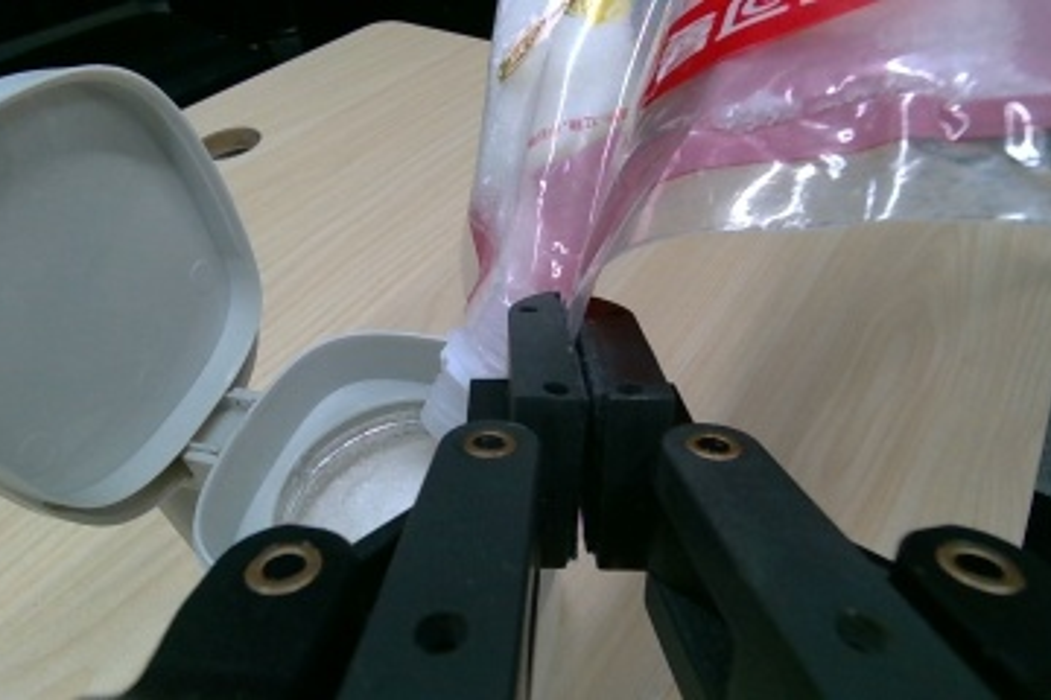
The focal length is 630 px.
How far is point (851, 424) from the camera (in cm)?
26.3
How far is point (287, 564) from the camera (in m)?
0.06
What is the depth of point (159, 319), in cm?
14.3
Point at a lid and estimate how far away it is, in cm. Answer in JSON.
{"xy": [86, 296], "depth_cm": 12.5}
